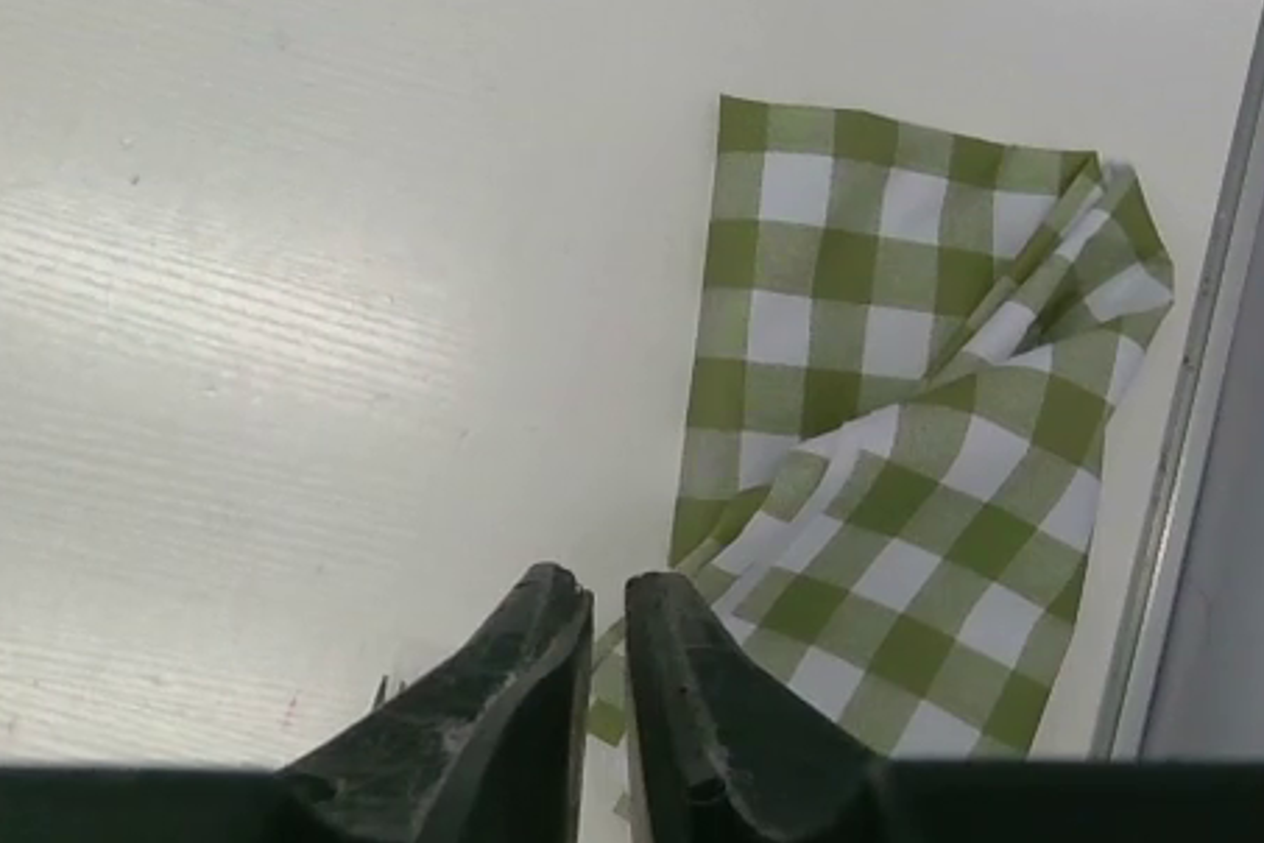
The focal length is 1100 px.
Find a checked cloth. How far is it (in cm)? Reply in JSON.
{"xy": [930, 314], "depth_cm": 39.9}
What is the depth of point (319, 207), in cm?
38.2
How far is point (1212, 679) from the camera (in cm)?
43.1
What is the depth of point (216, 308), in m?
0.378
